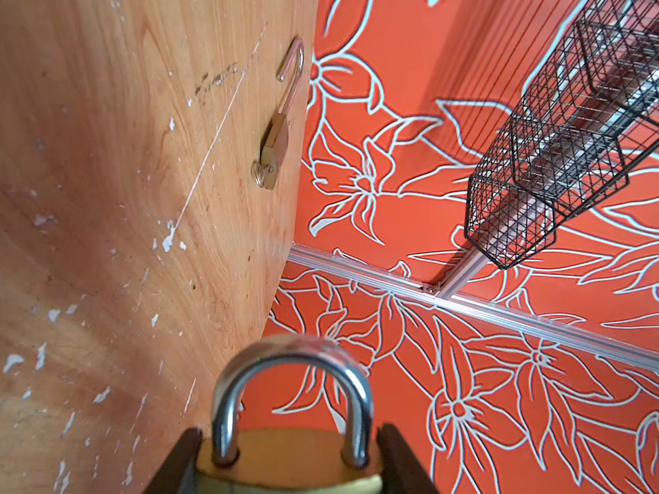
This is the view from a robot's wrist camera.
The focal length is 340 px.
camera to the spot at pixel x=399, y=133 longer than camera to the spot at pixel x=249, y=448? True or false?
True.
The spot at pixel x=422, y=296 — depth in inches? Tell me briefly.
35.0 inches.
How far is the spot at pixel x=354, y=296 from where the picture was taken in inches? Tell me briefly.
Around 34.5 inches.
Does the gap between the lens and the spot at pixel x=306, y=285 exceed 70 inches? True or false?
False.
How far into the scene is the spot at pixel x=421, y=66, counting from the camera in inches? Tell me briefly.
19.0 inches or so.
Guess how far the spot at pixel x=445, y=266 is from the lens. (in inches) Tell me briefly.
Approximately 32.5 inches.
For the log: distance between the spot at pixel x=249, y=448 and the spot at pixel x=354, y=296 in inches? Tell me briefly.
Just about 31.5 inches.
